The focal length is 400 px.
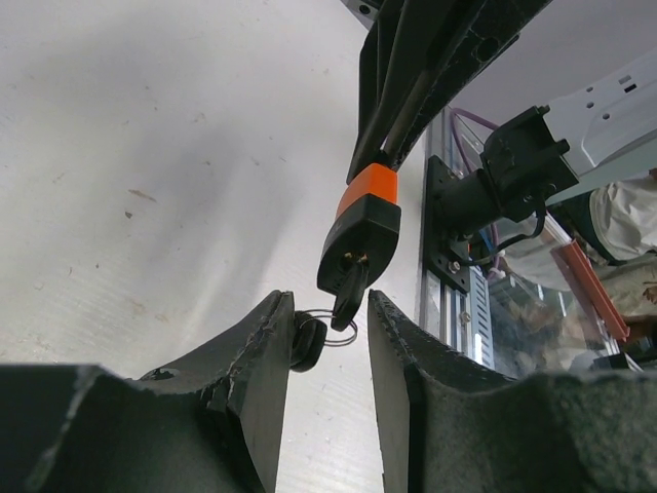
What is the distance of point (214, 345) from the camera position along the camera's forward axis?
91 millimetres

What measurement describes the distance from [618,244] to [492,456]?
195.5 centimetres

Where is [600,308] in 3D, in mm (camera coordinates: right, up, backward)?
(525, -112, -771)

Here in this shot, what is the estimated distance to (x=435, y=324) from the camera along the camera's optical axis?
14.90 inches

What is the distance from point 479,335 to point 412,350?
370 mm

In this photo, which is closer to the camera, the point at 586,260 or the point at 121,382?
the point at 121,382

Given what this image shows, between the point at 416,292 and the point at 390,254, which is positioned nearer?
the point at 390,254

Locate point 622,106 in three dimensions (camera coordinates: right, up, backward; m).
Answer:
(0.249, 0.122, -0.338)

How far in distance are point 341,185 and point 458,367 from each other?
0.992 ft

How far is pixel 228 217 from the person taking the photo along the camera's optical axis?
0.266 metres

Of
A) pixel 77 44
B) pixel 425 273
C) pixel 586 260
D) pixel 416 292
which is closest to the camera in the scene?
pixel 77 44

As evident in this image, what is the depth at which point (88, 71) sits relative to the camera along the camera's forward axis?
242 millimetres

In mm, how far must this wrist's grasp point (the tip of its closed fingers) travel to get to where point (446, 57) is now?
106

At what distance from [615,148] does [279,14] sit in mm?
358

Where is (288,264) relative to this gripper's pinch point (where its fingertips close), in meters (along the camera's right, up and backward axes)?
(-0.028, 0.008, -0.134)

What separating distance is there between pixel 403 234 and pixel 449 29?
26.4 cm

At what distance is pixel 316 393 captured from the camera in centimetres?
25.1

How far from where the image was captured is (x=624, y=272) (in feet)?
6.001

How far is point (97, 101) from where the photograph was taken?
9.33 inches

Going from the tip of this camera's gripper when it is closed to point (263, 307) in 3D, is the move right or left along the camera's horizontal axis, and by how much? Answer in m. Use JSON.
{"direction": "left", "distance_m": 0.020}

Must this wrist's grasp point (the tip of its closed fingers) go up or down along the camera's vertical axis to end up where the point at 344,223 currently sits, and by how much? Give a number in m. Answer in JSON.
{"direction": "up", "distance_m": 0.028}

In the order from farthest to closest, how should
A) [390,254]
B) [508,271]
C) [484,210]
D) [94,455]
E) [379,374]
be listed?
[508,271]
[484,210]
[390,254]
[379,374]
[94,455]

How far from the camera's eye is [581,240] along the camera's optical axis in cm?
173.2

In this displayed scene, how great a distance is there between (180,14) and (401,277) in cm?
29.0

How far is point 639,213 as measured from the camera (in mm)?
1545

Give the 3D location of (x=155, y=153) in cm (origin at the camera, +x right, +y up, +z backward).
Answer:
(-10.8, 6.0, -24.9)
